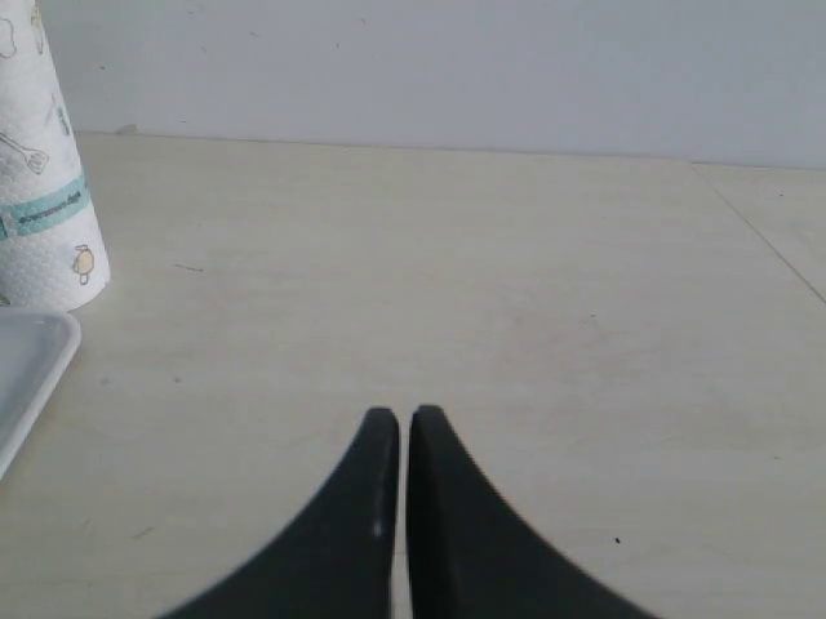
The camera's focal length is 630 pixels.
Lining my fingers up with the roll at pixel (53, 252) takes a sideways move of twenty-one centimetres left.
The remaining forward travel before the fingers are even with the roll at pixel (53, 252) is twenty-seven centimetres.
